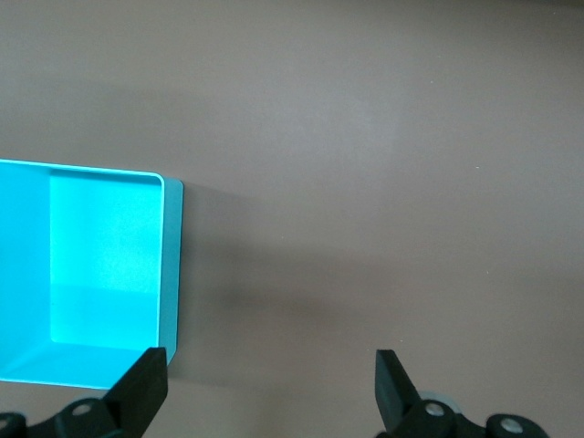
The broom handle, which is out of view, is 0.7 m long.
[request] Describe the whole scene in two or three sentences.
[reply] An empty, bright blue open container sits at the left edge of a plain grey-brown surface. Two black gripper fingers reach in from the bottom of the view. The rest of the surface is mostly bare, with soft shadows across it.
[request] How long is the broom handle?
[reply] The broom handle is 0.7 m long.
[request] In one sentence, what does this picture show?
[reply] It shows a robot gripper's two black fingers over a plain surface with an empty blue container on the left.
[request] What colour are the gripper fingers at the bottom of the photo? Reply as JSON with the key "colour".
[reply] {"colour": "black"}
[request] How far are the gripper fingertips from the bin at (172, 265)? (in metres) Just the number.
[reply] 0.419
